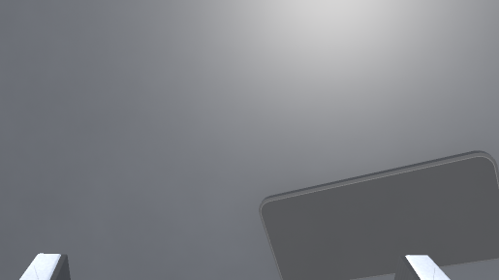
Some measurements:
Query: If you want to line up with the phone, is it a left or a right move? Use a full sentence.
Result: In the photo, the phone is found to the right of the gripper.
Query: How far does the arm still need to advance before the fingertips are even with the phone? Round it. Use a full sentence.
Result: Only counting the approach direction, the phone is forward of the fingertip plane by 0.14 m.
